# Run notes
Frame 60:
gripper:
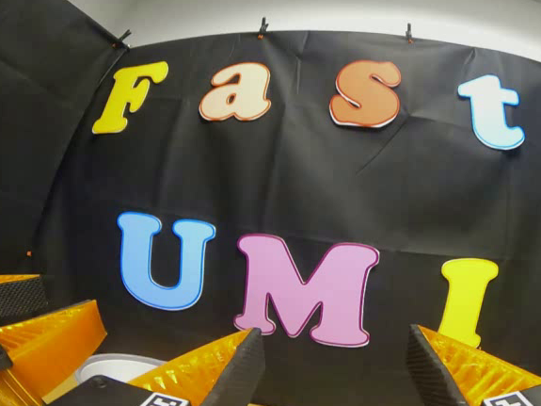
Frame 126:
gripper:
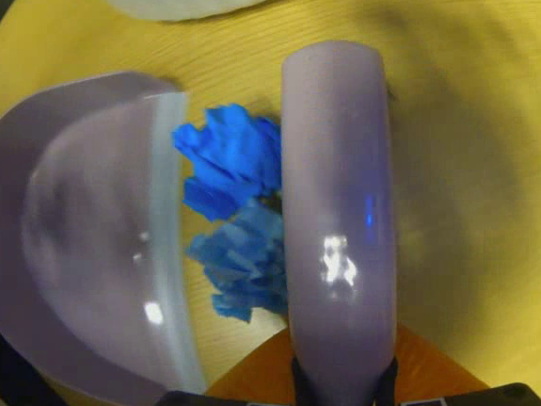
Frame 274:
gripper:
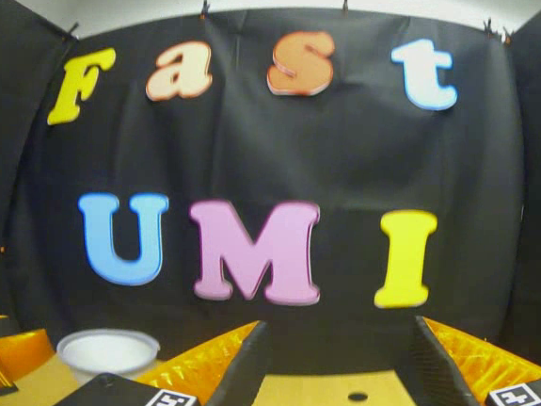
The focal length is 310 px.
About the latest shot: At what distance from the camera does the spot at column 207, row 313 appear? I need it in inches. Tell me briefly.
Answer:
Maybe 28.4 inches.
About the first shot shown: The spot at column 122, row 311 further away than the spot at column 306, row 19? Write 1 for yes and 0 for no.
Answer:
0
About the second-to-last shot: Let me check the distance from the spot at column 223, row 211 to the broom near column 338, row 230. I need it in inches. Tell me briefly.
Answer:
Around 3.1 inches.
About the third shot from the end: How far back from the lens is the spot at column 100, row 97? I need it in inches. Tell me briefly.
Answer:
48.7 inches from the camera.
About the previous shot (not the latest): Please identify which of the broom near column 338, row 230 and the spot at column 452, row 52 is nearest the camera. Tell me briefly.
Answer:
The broom near column 338, row 230 is closer to the camera.
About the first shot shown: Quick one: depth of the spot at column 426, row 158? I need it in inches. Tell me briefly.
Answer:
Depth: 33.5 inches.
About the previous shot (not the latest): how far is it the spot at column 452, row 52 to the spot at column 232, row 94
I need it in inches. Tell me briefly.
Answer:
It comes to 5.7 inches.
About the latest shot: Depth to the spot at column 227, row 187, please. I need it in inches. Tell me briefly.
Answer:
27.8 inches.
